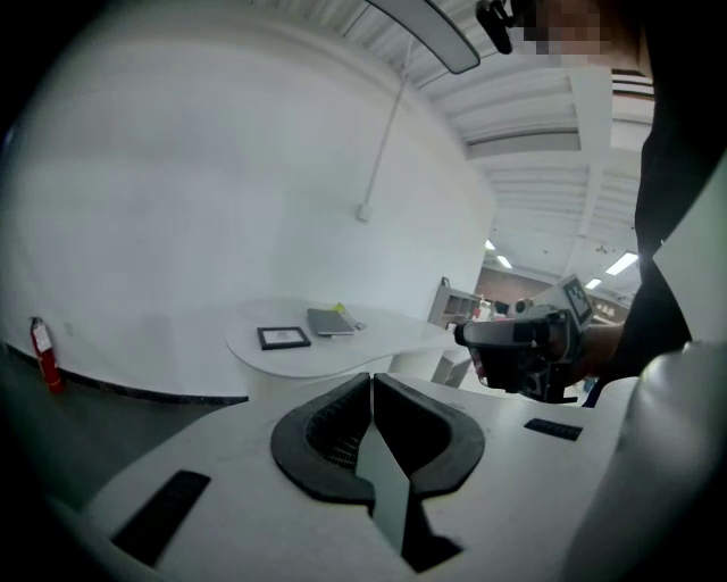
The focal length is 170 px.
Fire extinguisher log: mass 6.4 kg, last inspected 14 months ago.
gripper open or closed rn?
closed, fingertips touching
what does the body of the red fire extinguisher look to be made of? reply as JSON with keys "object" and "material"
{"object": "fire extinguisher", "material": "metal"}
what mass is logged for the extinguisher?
6.4 kg
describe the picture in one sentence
A fisheye view past a gripper's black fingers shows a white room with a curved white table holding a black frame and a grey flat item, a red extinguisher by the wall, and a person in black on the right holding a dark device.
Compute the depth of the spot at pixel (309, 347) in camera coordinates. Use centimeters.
54.6
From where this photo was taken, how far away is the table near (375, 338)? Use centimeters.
74.5
